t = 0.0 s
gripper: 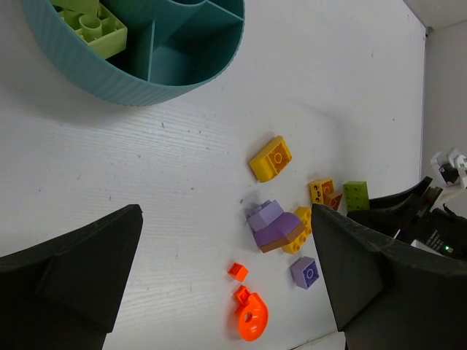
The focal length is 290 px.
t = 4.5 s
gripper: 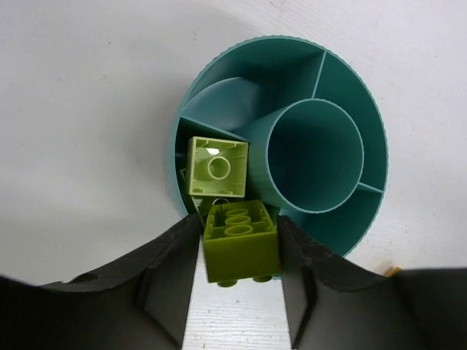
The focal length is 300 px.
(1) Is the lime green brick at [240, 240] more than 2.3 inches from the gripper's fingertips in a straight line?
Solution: no
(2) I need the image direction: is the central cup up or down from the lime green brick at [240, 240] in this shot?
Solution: up
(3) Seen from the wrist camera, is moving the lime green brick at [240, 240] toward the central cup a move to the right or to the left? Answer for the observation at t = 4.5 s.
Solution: right
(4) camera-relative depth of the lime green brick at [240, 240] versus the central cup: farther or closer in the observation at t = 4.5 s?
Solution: closer
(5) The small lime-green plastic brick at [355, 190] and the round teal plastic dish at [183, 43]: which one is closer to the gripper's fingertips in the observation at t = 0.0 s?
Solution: the round teal plastic dish
